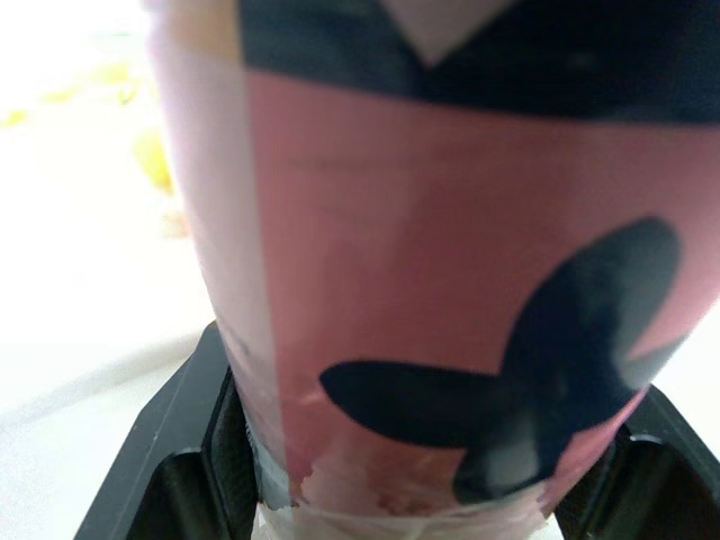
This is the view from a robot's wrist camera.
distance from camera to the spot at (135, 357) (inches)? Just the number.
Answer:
5.2
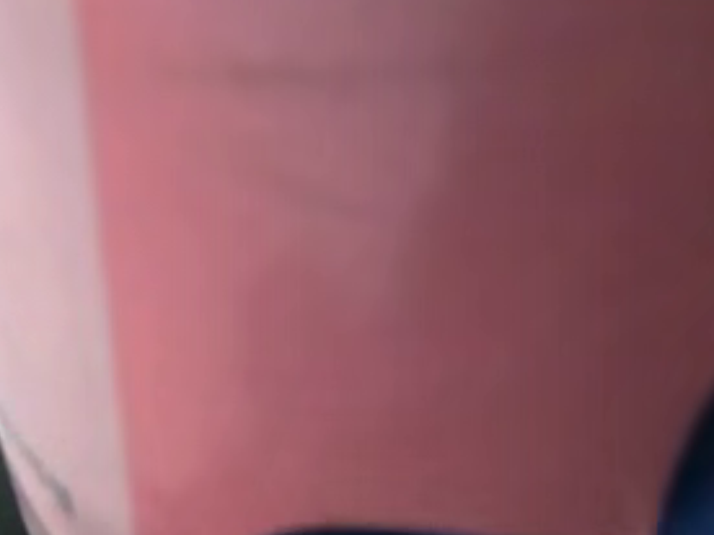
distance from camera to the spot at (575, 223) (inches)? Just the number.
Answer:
1.7
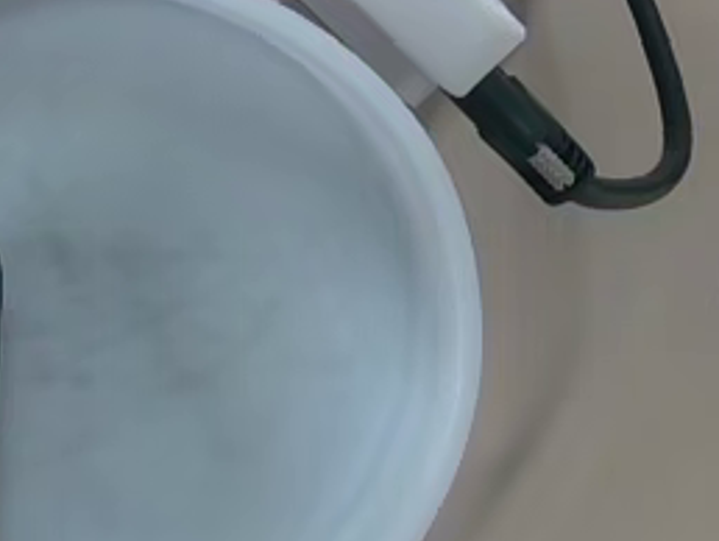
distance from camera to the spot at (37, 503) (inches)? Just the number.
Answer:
3.9
